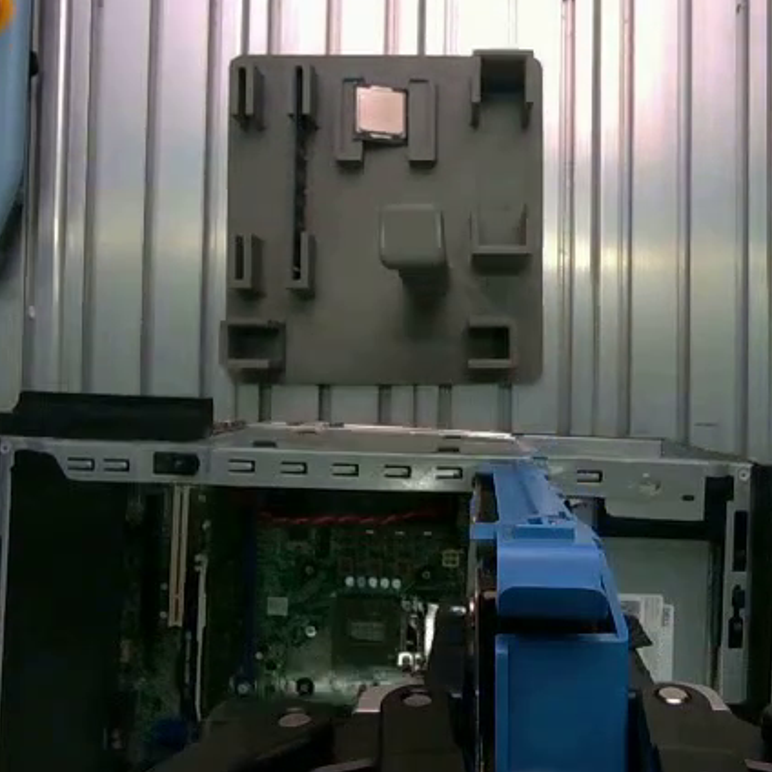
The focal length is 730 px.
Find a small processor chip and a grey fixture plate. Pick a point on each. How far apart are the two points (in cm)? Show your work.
Small processor chip: at (383, 110), depth ≈ 46.9 cm
Grey fixture plate: at (328, 317), depth ≈ 47.4 cm
Gap across the image ≈ 13.9 cm
Depth gap = 47.4 − 46.9 = 0.5 cm
Distance = √(gap across the image² + depth gap²) = √(13.9² + 0.5²) = 13.9 cm
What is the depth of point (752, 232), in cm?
49.0
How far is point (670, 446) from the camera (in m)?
0.444
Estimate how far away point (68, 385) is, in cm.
48.0
